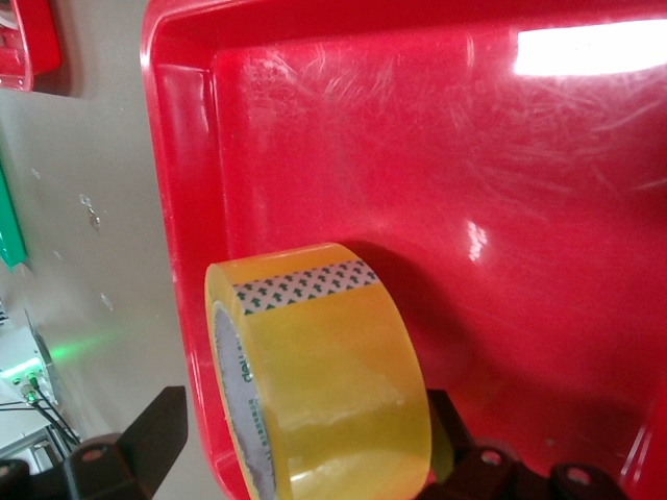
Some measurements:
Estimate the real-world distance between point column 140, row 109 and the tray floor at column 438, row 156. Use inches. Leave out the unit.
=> 9.8
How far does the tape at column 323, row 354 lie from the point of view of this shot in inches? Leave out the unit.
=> 4.8
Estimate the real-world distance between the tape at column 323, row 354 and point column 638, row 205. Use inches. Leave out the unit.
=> 3.8
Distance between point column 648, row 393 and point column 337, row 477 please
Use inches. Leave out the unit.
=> 3.7
